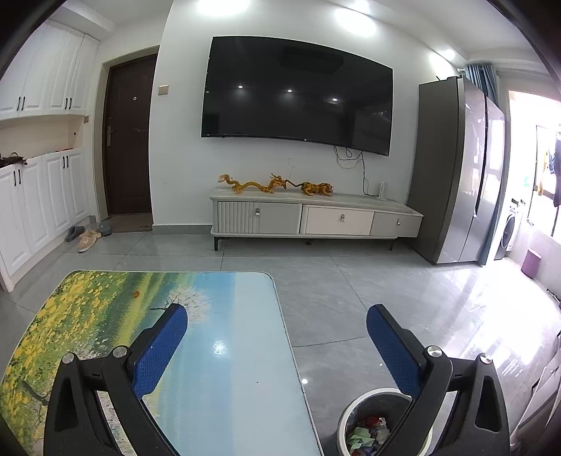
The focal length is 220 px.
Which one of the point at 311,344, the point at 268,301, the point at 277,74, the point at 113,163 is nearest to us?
the point at 268,301

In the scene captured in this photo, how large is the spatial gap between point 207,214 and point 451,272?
226.7 centimetres

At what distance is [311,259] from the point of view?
1.557 metres

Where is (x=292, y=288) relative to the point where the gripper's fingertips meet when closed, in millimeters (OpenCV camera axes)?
(88, 215, 1096)

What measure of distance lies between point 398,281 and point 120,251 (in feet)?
6.994

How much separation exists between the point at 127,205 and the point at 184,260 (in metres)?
1.523

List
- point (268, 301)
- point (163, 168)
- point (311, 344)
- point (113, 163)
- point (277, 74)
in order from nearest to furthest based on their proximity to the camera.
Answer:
point (268, 301), point (311, 344), point (277, 74), point (163, 168), point (113, 163)

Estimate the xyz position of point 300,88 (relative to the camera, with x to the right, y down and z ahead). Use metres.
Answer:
(0.175, -1.183, 1.317)

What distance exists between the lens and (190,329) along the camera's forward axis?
32.5 centimetres

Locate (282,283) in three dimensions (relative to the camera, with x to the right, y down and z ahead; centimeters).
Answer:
(3.1, 23.2, 125.7)

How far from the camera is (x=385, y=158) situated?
170.4 centimetres

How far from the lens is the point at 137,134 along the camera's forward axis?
182.6 centimetres

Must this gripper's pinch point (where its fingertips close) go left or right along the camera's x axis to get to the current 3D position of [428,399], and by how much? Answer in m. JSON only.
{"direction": "right", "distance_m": 0.047}

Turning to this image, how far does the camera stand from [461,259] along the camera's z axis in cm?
158.2

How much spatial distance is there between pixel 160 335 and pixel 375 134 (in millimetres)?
1968

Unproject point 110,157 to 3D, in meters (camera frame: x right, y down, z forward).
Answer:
(-1.991, -1.044, 1.858)

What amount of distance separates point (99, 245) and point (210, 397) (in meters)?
1.950

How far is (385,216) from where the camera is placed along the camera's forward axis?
1.631 metres

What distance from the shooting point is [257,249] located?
1.630 metres

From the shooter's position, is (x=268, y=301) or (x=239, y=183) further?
(x=239, y=183)

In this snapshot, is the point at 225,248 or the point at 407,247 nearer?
the point at 225,248

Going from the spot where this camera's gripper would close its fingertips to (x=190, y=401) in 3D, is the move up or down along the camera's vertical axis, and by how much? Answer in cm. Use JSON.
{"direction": "down", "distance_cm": 16.7}

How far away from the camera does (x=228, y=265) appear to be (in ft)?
4.558

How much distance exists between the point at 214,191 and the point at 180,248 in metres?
0.510

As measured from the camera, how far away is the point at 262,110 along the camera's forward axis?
4.494 feet

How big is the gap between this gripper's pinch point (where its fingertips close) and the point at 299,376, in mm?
206
